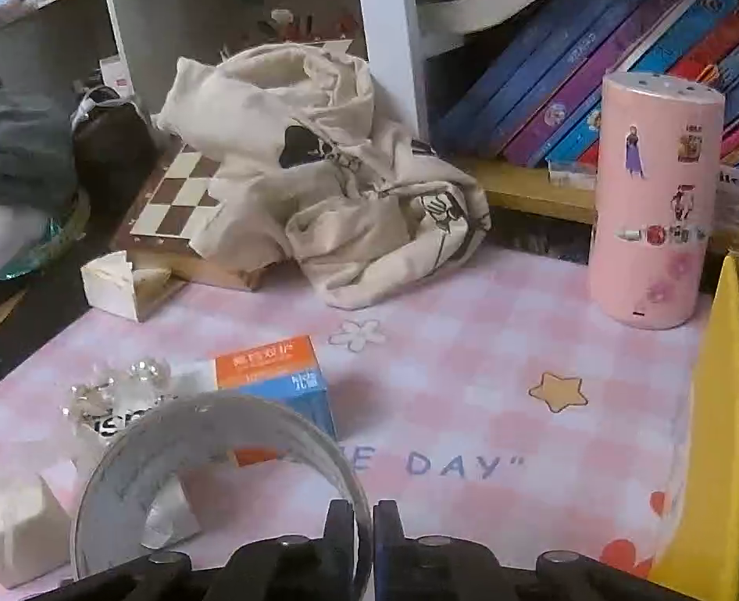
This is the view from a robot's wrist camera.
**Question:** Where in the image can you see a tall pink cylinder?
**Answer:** (x=655, y=208)

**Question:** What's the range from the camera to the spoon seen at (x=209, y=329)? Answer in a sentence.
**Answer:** This image doesn't seem to have a spoon in it.

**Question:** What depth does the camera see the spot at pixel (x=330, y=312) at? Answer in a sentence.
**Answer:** The depth is 44.0 cm.

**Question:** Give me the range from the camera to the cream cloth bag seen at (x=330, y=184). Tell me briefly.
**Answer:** 44.9 cm.

